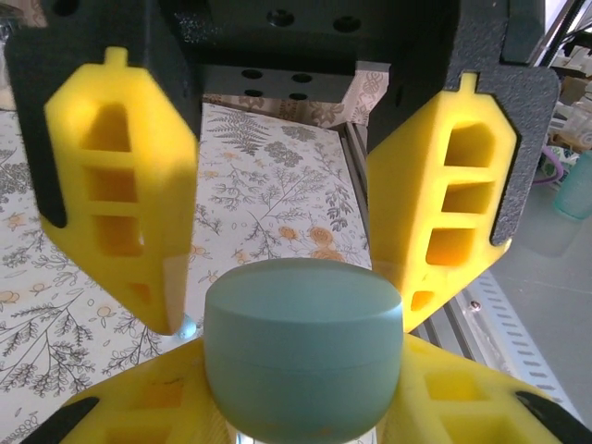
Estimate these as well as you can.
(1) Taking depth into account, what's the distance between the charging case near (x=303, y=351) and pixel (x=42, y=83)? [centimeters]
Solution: 6.9 centimeters
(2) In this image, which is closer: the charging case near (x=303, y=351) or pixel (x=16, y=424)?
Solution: the charging case near (x=303, y=351)
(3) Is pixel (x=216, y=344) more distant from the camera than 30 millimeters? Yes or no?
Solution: yes
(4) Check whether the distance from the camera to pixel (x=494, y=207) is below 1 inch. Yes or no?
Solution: no
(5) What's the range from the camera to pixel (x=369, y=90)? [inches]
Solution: 26.2 inches
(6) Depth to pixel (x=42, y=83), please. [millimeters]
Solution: 68 millimeters
